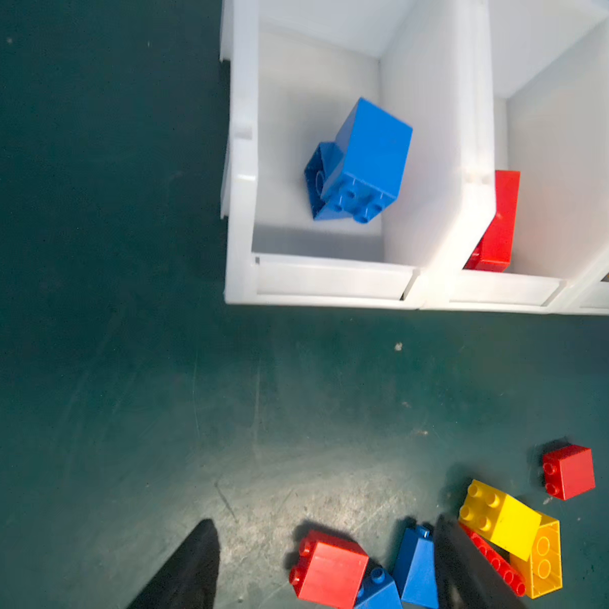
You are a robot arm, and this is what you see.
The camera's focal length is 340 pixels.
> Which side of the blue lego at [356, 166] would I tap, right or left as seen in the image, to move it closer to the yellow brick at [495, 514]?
left
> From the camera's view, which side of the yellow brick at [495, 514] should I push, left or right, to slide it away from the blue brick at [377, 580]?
left
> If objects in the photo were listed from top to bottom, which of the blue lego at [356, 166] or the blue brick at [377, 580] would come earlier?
the blue lego
